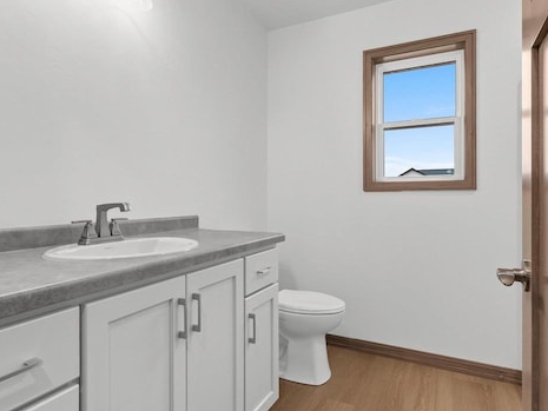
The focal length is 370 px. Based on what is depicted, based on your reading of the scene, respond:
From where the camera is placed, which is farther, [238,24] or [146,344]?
[238,24]

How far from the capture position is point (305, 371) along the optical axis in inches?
84.4

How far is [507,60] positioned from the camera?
2.14 m

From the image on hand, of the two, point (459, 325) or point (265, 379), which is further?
point (459, 325)

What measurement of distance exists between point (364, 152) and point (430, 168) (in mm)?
446

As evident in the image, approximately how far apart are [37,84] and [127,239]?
679 millimetres

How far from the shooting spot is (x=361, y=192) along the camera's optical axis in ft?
8.40

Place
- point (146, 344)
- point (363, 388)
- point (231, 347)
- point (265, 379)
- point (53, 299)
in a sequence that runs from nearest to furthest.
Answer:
point (53, 299) < point (146, 344) < point (231, 347) < point (265, 379) < point (363, 388)

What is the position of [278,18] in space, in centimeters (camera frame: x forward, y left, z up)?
(266, -3, 139)

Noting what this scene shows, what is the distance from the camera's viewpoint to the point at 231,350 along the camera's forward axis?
4.65 feet

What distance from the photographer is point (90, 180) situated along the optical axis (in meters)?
1.49

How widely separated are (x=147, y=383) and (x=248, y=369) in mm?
569

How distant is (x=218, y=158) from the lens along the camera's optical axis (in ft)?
7.55

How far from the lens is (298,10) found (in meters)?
2.55

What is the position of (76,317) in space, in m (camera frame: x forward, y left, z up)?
(0.82, 0.44, -0.25)

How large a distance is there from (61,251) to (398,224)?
78.3 inches

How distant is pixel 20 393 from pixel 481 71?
2.59 meters

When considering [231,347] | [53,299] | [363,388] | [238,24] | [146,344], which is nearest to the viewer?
[53,299]

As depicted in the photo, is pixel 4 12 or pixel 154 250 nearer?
pixel 4 12

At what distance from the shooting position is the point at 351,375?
2.25 meters

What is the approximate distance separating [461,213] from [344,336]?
3.77 feet

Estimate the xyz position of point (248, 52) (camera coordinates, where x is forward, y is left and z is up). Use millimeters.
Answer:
(2610, 189, 1113)

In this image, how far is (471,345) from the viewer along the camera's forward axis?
228cm
